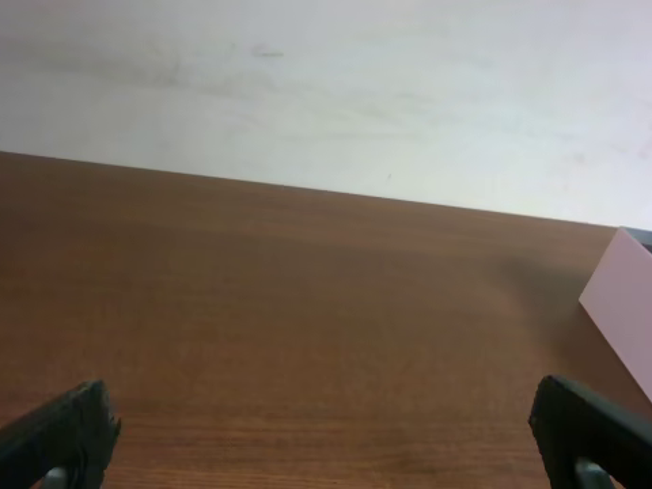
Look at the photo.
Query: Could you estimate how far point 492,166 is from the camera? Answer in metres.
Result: ~0.624 metres
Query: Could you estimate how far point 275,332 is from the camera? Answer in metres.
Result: ~0.358 metres
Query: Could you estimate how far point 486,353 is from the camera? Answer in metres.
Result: ~0.370 metres
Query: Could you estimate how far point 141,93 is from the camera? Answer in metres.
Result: ~0.559 metres
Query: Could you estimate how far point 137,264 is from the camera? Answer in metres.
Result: ~0.412 metres
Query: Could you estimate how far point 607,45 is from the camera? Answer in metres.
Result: ~0.549 metres
